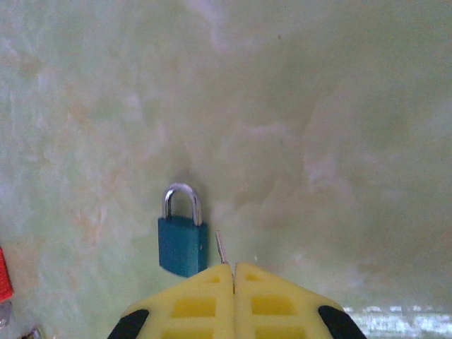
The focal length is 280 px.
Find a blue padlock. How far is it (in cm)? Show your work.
Pixel: (182, 234)
Edges: (183, 183), (183, 275)
Span in the image = 275 - 183 = 92 px
Real span ~ 4.2 cm
Depth = focal length * real span / span in the image = 280 * 4.2 / 92 = 12.8 cm
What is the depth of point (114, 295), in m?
0.17
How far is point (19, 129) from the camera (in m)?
0.20
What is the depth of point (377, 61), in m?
0.09
